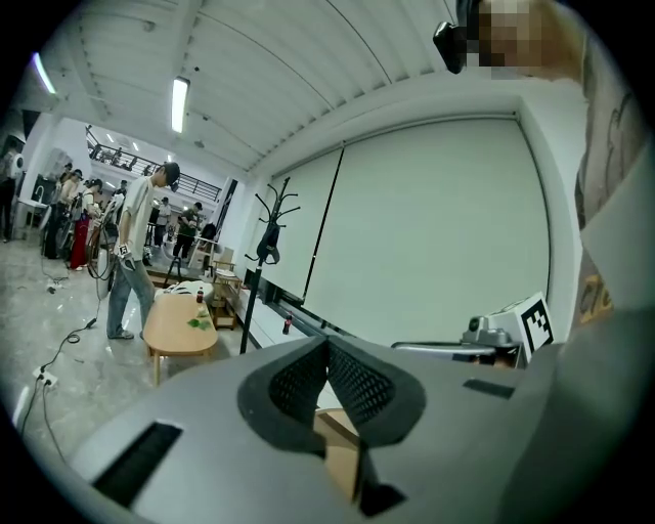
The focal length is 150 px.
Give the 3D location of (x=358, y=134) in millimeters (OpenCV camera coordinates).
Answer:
(355, -1436, 1436)

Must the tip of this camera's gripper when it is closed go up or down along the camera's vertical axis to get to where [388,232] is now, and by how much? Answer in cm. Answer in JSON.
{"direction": "up", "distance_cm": 26.5}

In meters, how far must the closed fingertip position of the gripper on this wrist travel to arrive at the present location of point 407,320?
0.955

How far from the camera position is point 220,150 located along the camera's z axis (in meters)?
2.408

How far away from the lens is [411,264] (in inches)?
36.41

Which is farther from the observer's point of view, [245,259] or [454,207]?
[245,259]

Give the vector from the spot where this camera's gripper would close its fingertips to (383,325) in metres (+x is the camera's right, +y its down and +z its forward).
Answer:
(0.367, 0.376, 0.849)

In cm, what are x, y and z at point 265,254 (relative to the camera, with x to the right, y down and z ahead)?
(-47.6, -5.9, 114.8)

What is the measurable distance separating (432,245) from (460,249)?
169 millimetres

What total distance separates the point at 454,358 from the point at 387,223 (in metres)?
1.099

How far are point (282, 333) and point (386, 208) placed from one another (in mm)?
1456

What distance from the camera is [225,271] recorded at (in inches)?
78.67

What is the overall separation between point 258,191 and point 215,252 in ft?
7.045

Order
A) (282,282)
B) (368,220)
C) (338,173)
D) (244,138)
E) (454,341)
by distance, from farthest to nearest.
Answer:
(244,138), (282,282), (338,173), (368,220), (454,341)

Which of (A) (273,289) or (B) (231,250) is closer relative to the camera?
(A) (273,289)

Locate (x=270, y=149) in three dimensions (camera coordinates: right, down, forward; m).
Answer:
(-1.025, -2.039, 2.363)

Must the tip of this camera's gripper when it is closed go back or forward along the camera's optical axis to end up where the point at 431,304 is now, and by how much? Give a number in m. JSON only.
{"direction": "forward", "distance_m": 0.689}

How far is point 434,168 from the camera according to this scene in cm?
90.4

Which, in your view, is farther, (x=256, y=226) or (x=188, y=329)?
(x=256, y=226)

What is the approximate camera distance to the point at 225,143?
218.7 centimetres

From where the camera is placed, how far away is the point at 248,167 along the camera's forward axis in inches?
117.98

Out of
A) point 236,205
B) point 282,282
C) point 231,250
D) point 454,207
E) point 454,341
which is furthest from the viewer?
point 236,205

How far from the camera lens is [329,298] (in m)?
1.302

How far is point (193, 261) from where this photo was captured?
3.001 metres

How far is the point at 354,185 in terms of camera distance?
137.0cm

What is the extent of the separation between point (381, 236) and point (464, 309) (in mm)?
719

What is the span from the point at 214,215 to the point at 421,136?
513.0cm
